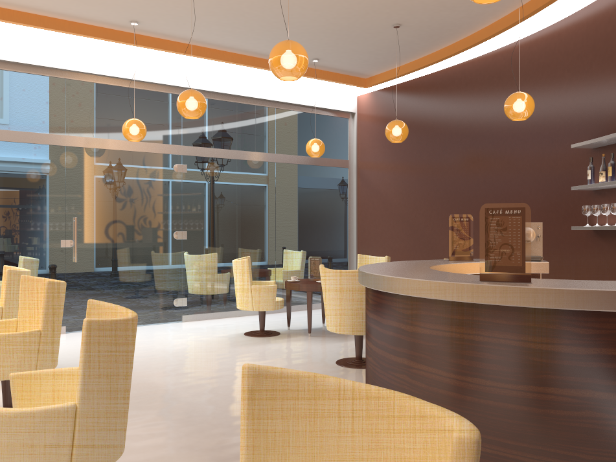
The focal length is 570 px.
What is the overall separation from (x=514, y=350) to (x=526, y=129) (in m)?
5.03

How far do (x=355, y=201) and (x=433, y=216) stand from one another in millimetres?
1911

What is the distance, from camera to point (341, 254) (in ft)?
33.8

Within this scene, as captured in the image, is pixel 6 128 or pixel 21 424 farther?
pixel 6 128

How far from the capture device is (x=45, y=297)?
4.06m

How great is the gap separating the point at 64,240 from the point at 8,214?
0.74 metres

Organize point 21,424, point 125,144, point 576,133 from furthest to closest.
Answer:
point 125,144 > point 576,133 > point 21,424

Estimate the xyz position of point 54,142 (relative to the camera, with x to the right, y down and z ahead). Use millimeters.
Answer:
(-3348, -1162, 7571)

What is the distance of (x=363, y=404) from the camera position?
1414mm

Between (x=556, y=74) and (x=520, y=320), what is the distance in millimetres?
4860

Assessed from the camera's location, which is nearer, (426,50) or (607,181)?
(607,181)

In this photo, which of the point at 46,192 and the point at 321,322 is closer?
the point at 46,192

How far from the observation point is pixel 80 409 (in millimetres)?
2327

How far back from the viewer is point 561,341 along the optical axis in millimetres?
2741

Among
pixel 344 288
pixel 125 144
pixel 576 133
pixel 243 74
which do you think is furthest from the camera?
pixel 243 74

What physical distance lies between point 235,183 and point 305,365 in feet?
13.2

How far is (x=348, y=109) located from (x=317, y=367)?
5791 millimetres

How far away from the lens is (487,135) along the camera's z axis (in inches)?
310

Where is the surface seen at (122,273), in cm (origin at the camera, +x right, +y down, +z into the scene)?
(-261, 60, 809)

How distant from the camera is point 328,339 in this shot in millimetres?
7204

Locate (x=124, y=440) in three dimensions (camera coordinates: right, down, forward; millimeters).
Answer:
(-840, 962, 2637)

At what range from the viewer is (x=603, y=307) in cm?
263

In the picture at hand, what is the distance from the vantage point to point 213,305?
350 inches
